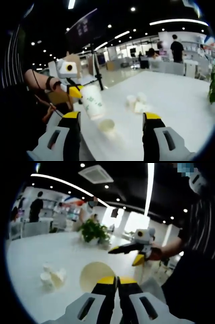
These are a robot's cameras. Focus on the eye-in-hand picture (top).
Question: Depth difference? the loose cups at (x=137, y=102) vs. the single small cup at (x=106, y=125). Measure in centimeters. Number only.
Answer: 12.0

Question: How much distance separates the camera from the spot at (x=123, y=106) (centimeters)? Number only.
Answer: 45.8

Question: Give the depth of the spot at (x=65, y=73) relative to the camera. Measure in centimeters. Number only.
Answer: 23.6

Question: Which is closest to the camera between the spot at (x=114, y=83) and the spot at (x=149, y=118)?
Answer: spot at (x=149, y=118)

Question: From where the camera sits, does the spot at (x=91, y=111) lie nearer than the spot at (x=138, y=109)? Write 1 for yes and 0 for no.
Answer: 1

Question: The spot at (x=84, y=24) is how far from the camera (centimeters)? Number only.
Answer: 51.4

